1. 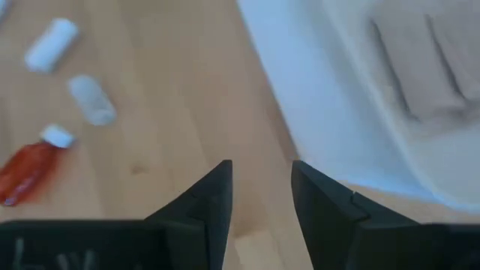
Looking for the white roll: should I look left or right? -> left
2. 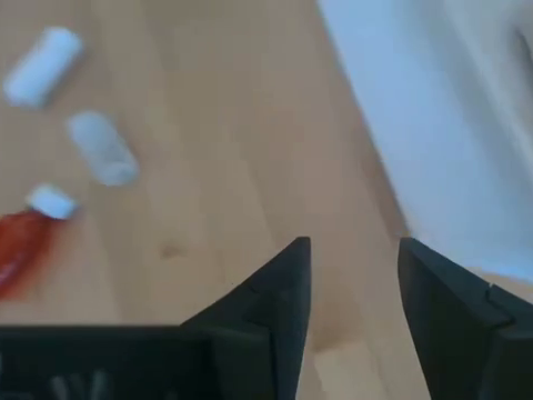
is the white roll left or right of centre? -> left
